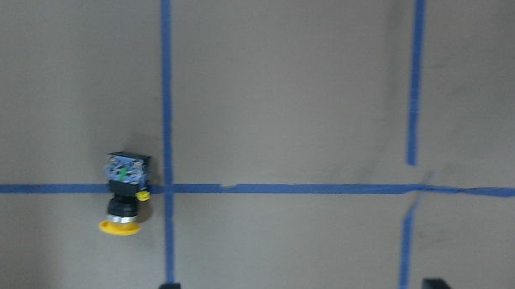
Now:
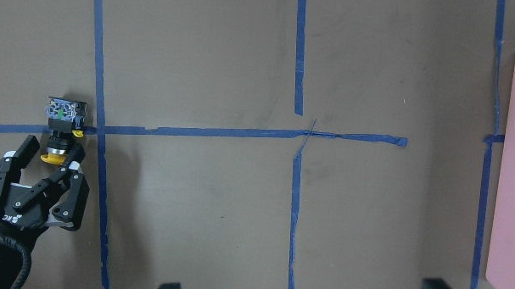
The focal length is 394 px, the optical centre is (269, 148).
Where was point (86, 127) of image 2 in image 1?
[151, 186]
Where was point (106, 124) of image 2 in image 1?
[174, 181]
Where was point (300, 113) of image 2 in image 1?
[413, 164]
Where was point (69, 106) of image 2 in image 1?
[134, 164]
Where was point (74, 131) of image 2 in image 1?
[139, 194]
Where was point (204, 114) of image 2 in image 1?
[293, 167]
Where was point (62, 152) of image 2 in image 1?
[124, 219]
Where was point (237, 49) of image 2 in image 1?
[335, 87]
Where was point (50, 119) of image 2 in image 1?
[111, 180]
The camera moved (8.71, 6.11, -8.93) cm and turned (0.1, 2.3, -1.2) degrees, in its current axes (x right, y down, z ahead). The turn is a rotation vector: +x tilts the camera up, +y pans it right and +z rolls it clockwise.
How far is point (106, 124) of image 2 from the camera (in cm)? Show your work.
Same point in image 1: (174, 181)
Lens distortion: small
With the camera's turn undone = (174, 181) rotated by (-0.1, -2.3, 1.2) degrees = (156, 180)
Disparity in y = 180 - 124 = 56 px
Pixels from centre = 180 - 148 = 32 px
Depth = (focal length · move down - pixels from centre · move ahead) / disparity = (394 · 6.11 - 32 · (-8.93)) / 56 = (2407.34 - (-285.76)) / 56 = 2693.1 / 56 = 48.1 cm
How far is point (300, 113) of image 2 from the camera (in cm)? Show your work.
Same point in image 1: (413, 164)
Lens distortion: small
With the camera's turn undone = (413, 164) rotated by (-0.1, -2.3, 1.2) degrees = (395, 167)
Disparity in x = 395 - 300 = 95 px
Pixels from centre = 395 - 269 = 126 px
Depth = (focal length · move right - pixels from centre · move ahead) / disparity = (394 · 8.71 - 126 · (-8.93)) / 95 = (3431.74 - (-1125.18)) / 95 = 4556.92 / 95 = 48.0 cm
